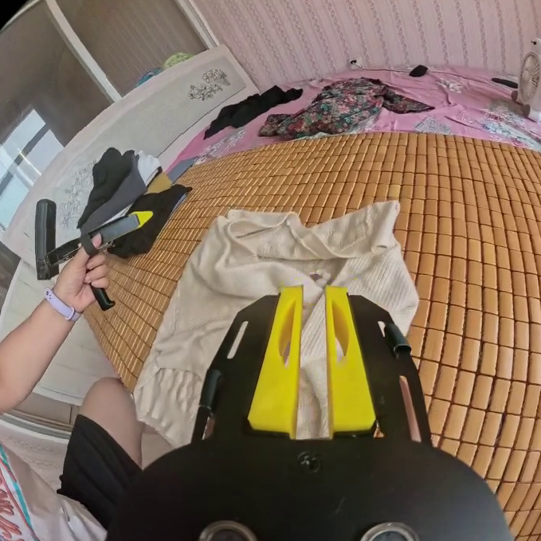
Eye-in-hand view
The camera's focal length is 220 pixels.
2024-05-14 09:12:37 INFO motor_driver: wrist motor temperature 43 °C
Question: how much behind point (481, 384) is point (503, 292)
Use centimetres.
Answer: 3.4 cm

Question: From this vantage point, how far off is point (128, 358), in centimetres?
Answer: 45.9 cm

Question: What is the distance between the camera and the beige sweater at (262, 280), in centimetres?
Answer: 37.0 cm

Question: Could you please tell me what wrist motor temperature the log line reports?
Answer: The log line reports a wrist motor temperature of 43 °C.

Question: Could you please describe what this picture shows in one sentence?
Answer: A wide-angle view from above a black gripper with yellow jaws shows a cream knitted garment on a brown tiled mat, with a person on the left holding a similar yellow-and-black device and more clothes lying around.

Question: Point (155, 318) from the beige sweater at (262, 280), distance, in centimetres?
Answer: 29.0 cm

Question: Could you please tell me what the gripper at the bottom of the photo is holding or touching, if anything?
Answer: Its jaws are open and don't appear to be holding anything, though they are over a cream knitted garment.

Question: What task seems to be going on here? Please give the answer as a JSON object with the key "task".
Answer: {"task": "folding or arranging clothes on a bed"}

